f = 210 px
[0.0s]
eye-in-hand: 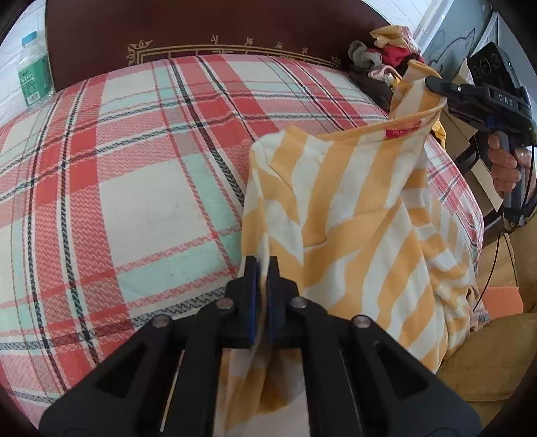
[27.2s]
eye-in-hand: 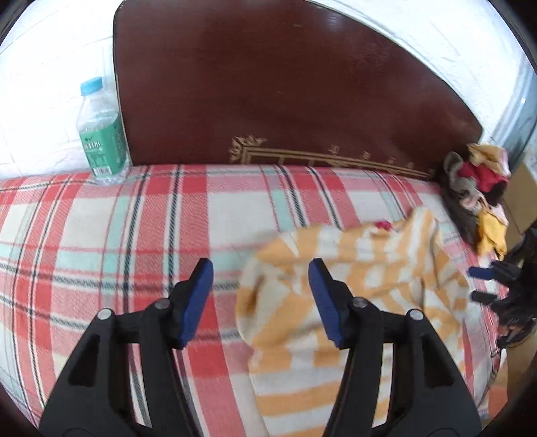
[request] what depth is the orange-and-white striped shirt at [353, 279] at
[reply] The depth of the orange-and-white striped shirt at [353, 279] is 21 centimetres.
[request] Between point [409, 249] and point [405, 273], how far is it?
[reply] Taking depth into account, point [405, 273] and point [409, 249] are 5 centimetres apart.
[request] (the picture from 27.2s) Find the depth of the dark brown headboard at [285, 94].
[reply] Measured from the camera, the dark brown headboard at [285, 94] is 23 centimetres away.
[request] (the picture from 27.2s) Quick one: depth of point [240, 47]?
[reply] The depth of point [240, 47] is 17 centimetres.
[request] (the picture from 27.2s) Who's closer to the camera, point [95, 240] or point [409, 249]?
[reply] Of point [95, 240] and point [409, 249], the lower depth value goes to point [95, 240].
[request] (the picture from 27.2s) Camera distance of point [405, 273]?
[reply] The distance from the camera to point [405, 273] is 21 centimetres.
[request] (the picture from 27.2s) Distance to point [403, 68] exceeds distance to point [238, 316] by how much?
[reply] How much farther point [403, 68] is than point [238, 316] from the camera: 3 centimetres.
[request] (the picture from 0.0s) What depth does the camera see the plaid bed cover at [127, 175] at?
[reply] Along the camera's viewing axis, the plaid bed cover at [127, 175] is 16 centimetres out.
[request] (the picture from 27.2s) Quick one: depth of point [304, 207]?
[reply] The estimated depth of point [304, 207] from the camera is 27 centimetres.
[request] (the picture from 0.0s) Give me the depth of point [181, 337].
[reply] The camera is separated from point [181, 337] by 6 centimetres.
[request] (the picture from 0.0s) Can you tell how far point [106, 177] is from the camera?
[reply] In camera coordinates, point [106, 177] has a depth of 15 centimetres.
